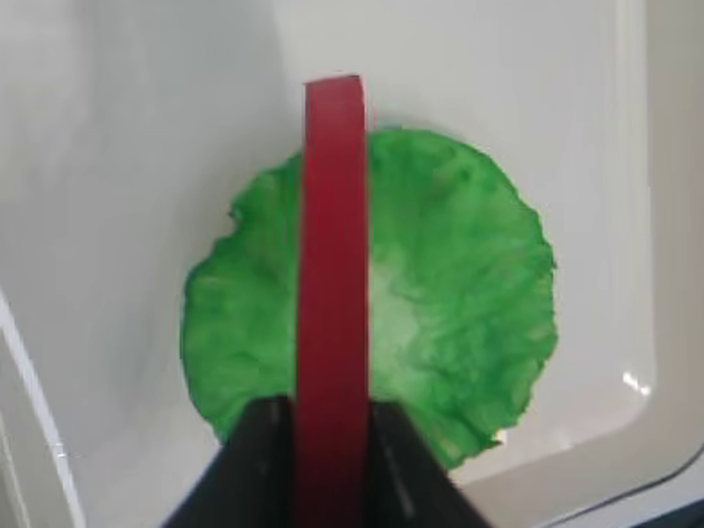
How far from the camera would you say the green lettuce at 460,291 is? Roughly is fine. Approximately 27 cm.
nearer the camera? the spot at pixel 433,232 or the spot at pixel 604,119 The spot at pixel 433,232.
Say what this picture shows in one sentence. A red bar, with blurry dark gripper fingers on either side of its lower end, is seen over a round, green, lettuce-like leaf lying in a whitish tray.
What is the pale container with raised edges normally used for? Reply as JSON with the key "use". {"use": "holding or carrying things"}
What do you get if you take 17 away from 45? 28
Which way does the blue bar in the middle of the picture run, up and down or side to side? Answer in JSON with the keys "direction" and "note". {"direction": "up and down", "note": "The bar is red, not blue."}
